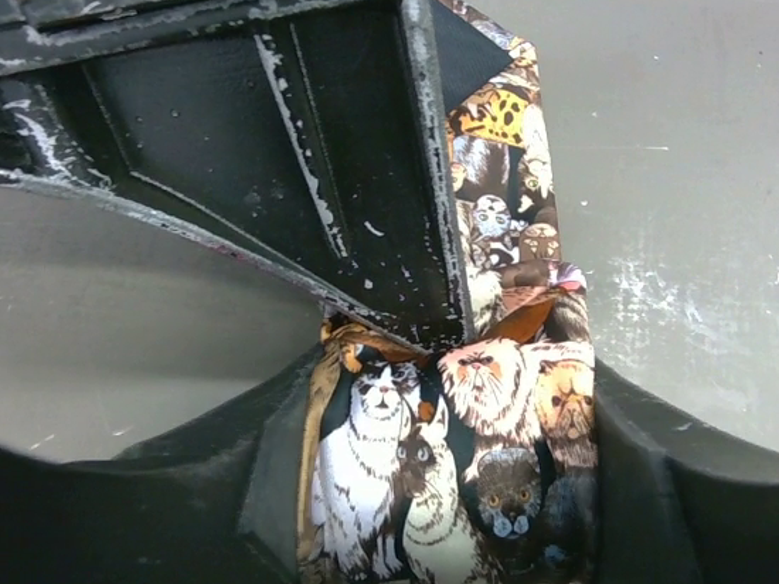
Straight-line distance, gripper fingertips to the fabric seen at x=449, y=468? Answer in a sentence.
The fabric seen at x=449, y=468 sits 0.054m from the gripper's fingertips.
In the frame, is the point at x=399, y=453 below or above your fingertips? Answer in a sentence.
The point at x=399, y=453 appears below the fingertips in the frame.
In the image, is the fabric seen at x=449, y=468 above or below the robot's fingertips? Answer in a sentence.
In the image, the fabric seen at x=449, y=468 is below the robot's fingertips.
